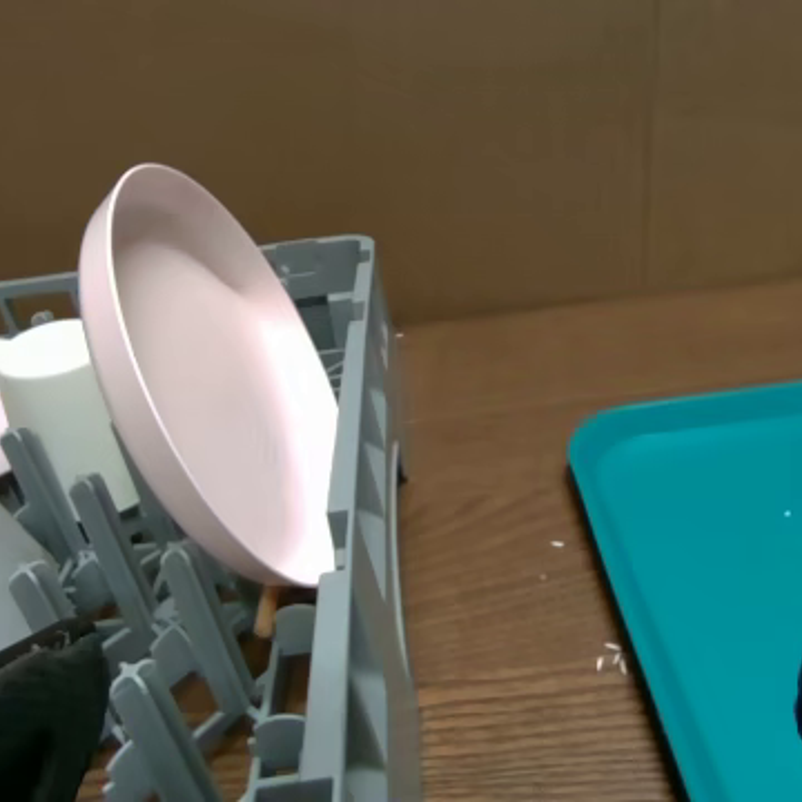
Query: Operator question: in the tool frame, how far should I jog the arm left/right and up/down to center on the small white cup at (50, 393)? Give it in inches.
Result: Move 7.5 in to the left and 2.8 in down.
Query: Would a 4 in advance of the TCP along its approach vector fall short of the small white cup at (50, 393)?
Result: Yes.
